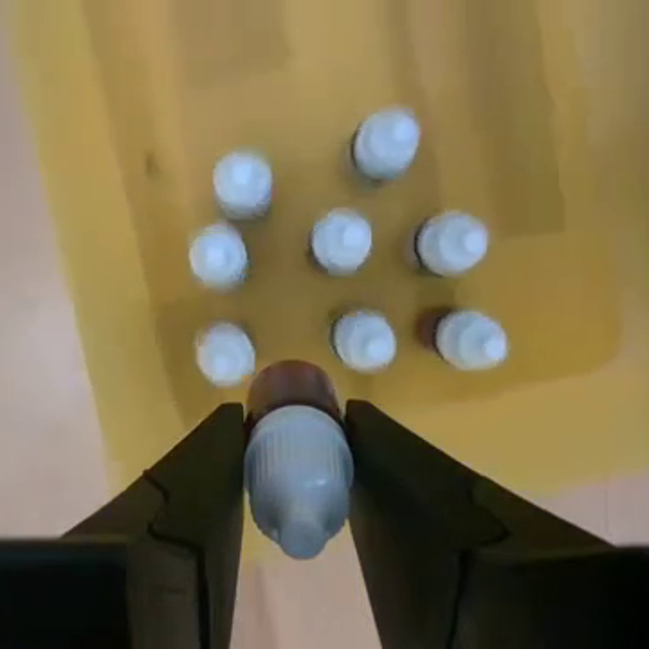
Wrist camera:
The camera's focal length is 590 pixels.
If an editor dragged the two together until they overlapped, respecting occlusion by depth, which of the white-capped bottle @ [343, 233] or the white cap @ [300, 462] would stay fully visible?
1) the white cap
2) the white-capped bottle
1
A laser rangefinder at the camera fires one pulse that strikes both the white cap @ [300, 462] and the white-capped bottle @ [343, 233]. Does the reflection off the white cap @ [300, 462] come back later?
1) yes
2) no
2
